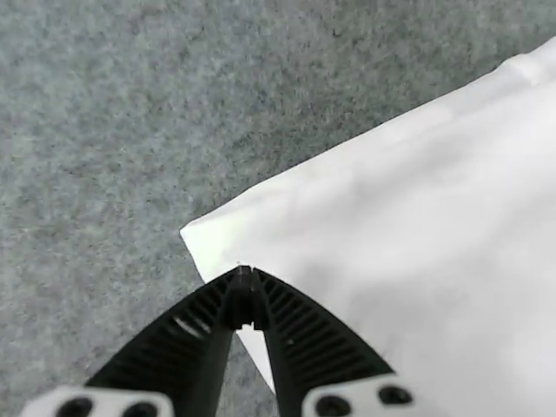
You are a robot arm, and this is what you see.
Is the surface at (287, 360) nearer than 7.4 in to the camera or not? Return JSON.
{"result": true}
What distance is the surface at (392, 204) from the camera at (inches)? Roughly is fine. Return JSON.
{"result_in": 6}
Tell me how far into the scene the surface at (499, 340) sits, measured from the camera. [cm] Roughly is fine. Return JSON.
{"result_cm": 16}
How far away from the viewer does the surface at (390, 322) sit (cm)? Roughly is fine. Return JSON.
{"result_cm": 16}
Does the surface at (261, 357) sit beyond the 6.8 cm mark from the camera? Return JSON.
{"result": true}
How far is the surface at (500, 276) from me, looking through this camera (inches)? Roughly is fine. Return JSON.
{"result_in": 6}
